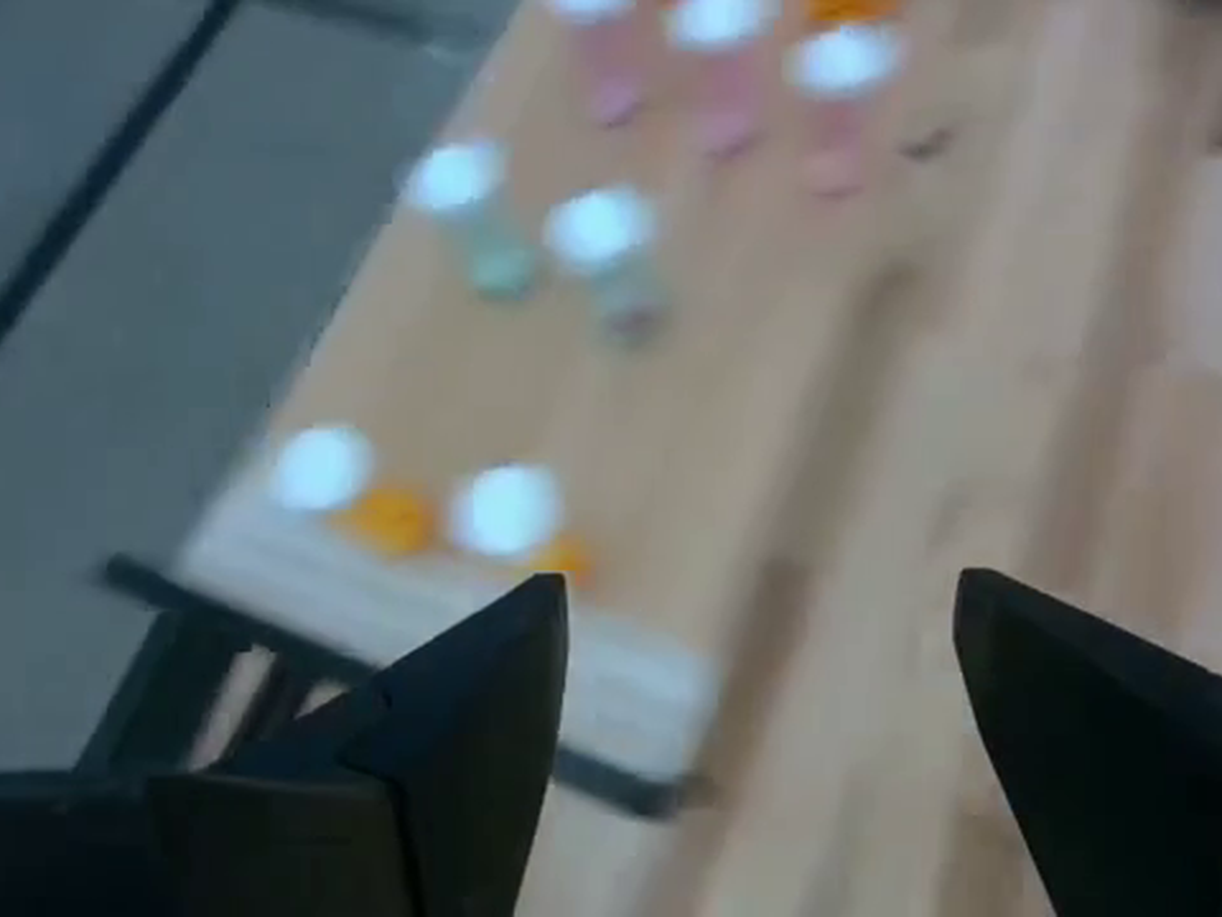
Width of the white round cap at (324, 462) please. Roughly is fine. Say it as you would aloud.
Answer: One inch.
